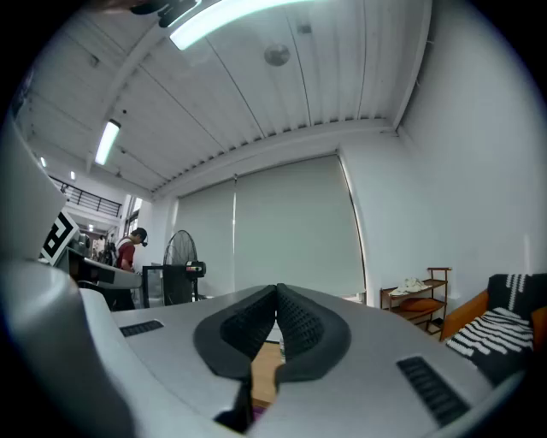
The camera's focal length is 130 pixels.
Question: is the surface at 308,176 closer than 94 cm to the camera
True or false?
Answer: False.

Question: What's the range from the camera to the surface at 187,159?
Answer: 237.4 cm.

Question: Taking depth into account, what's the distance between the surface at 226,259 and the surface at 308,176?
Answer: 203.2 cm.

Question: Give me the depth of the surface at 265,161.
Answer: 229.3 cm.

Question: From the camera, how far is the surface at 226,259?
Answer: 214.9 cm.

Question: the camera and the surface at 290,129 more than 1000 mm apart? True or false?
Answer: True.

